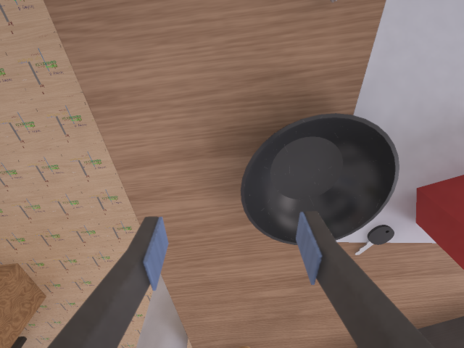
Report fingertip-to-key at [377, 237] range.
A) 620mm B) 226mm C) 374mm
B
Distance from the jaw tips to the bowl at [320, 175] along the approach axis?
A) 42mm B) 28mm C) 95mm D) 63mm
C
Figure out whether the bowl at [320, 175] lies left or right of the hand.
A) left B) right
B
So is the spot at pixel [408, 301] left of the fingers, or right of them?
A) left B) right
B
